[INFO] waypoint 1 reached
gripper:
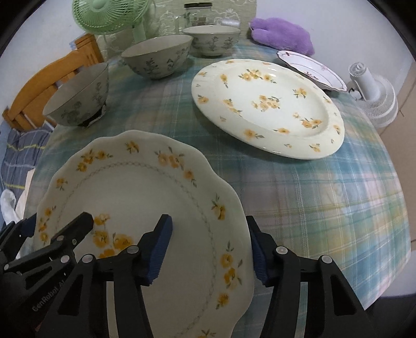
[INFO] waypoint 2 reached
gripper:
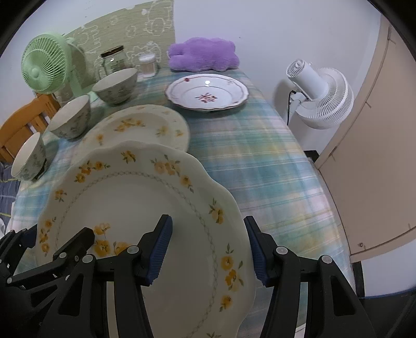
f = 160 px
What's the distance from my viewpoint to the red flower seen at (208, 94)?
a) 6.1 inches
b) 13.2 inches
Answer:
b
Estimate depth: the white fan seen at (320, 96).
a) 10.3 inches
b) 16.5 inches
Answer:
b
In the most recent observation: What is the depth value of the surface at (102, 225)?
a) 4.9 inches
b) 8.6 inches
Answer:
a
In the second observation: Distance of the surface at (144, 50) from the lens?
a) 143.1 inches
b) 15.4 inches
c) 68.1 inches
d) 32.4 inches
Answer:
b
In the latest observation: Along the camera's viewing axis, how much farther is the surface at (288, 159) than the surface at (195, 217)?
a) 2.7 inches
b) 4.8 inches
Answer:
b
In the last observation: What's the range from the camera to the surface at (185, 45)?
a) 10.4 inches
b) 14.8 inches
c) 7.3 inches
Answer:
b
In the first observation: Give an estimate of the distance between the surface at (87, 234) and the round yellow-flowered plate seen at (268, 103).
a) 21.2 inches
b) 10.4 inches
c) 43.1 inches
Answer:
b
